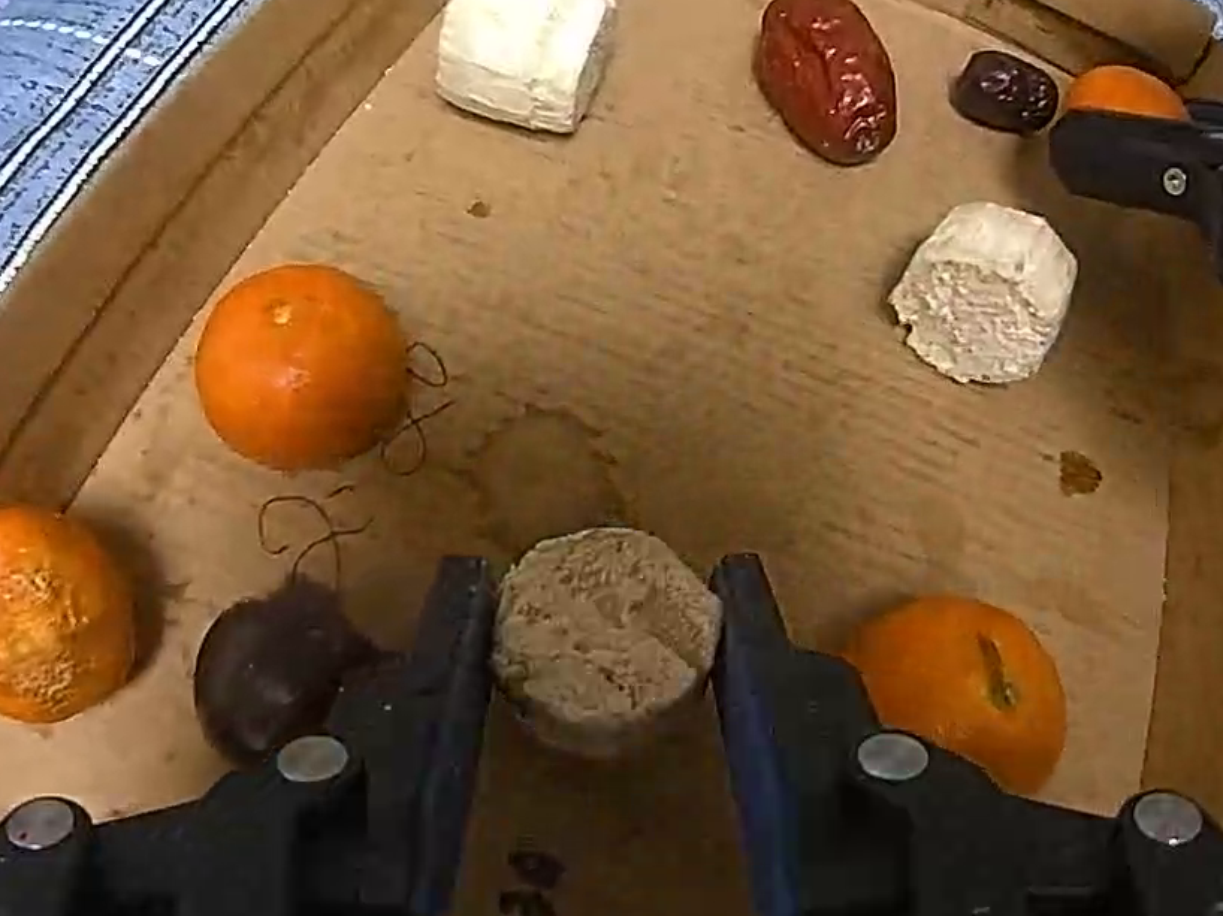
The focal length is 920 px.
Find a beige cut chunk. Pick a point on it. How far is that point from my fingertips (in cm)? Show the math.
Where the fingertips would meet: at (601, 580), depth ≈ 13.1 cm
Beige cut chunk: at (603, 632), depth ≈ 10.4 cm
Ahead = object depth - fingertip depth = 10.4 - 13.1 = -2.7 cm
Right of the fingertips ≈ 0.0 cm
Down from the fingertips ≈ -0.1 cm
Total distance = sqrt(ahead^2 + right^2 + down^2) = sqrt((-2.7)^2 + 0.0^2 + (-0.1)^2) = 2.7 cm
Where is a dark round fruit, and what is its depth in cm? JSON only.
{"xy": [271, 673], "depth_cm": 10.7}
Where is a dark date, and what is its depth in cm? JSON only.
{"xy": [1003, 90], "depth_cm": 20.4}
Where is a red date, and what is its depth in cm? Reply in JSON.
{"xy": [826, 69], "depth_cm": 18.7}
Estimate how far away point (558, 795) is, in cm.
12.1
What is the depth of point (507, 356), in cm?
16.0
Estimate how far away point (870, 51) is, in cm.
18.9
